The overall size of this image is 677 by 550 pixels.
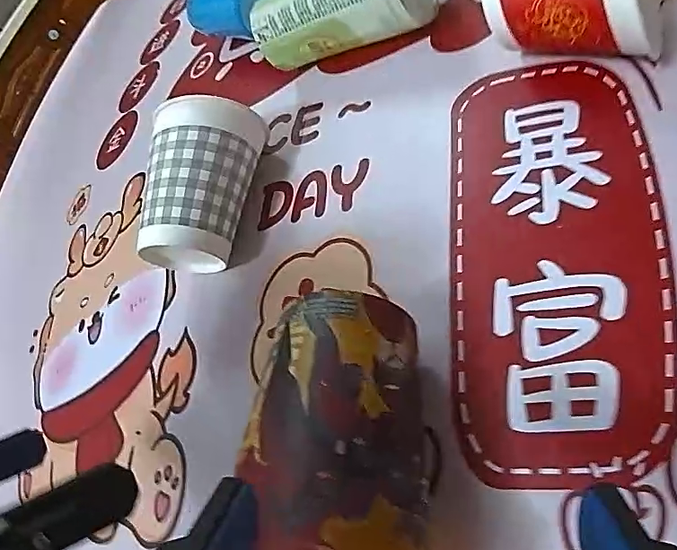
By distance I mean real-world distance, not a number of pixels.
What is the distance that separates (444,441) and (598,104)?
0.175m

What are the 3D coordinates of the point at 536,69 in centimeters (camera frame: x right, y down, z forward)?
(10.0, -11.2, 26.5)

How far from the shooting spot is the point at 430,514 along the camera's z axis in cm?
20.1

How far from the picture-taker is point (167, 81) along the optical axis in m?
0.480

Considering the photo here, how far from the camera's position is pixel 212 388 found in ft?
0.946

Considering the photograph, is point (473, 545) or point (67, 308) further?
point (67, 308)

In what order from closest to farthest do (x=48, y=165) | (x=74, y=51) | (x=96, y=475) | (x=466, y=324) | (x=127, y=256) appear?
(x=96, y=475)
(x=466, y=324)
(x=127, y=256)
(x=48, y=165)
(x=74, y=51)

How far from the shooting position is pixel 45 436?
0.367m

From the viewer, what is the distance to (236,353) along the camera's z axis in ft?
0.949

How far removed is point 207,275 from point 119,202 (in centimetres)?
15.5

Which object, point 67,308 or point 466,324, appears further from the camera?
point 67,308

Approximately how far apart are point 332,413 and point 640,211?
15.1cm

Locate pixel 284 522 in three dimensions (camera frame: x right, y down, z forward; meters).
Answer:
(-0.017, 0.070, 0.146)

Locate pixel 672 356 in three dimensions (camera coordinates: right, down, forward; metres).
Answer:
(0.123, 0.028, 0.177)

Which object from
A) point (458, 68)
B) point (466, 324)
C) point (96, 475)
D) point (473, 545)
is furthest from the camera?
point (458, 68)

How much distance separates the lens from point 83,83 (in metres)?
0.628

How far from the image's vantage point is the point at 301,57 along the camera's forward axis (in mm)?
342

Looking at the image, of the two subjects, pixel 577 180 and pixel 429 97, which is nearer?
pixel 577 180

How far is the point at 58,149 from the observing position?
22.57 inches

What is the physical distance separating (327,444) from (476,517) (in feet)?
0.248

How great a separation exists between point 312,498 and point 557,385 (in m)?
0.105

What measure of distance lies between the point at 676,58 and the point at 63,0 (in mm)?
1899

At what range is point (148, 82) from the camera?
1.648 feet
